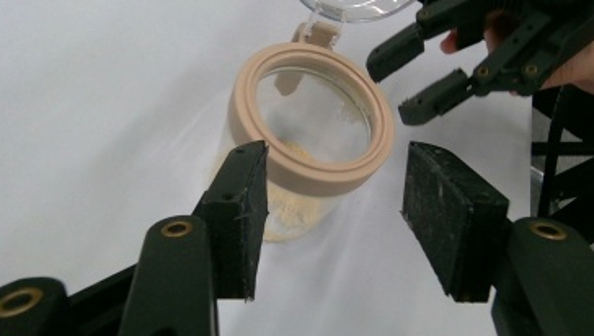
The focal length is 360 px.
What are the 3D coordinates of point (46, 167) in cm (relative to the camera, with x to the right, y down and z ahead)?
(-14.3, 0.0, 20.3)

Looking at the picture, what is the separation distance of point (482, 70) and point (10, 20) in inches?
11.84

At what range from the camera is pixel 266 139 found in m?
0.146

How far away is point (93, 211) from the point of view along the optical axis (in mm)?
200

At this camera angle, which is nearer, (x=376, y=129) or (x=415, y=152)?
(x=415, y=152)

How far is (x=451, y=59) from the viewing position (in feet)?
1.229

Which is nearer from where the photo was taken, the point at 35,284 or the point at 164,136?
the point at 35,284

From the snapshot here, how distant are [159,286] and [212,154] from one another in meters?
0.187

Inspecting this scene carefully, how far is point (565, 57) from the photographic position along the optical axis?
18.5 cm

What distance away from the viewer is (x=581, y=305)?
0.168 ft

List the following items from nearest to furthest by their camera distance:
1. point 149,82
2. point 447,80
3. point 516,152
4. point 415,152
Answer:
point 415,152 < point 447,80 < point 149,82 < point 516,152

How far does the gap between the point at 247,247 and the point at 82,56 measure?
9.20 inches

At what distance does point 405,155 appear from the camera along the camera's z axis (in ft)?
0.962

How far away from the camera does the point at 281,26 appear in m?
0.318

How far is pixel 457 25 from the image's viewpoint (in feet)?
0.719

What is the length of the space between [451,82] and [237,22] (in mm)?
191

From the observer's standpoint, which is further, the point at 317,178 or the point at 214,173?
the point at 214,173

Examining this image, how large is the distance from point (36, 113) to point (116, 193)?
0.233 feet

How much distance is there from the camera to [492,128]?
344mm

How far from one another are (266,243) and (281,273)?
0.020m

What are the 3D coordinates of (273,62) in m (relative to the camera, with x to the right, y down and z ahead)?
(-0.011, -0.050, 0.169)

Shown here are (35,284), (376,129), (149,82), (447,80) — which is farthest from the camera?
(149,82)

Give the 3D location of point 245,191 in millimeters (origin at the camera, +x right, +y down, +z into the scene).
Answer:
(-11, 5, 78)
